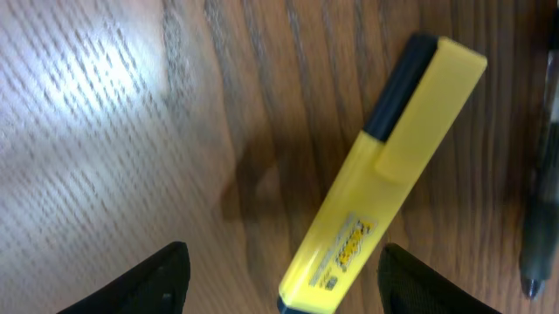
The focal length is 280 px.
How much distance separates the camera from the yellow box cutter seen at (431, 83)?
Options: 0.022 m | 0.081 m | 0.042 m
0.081 m
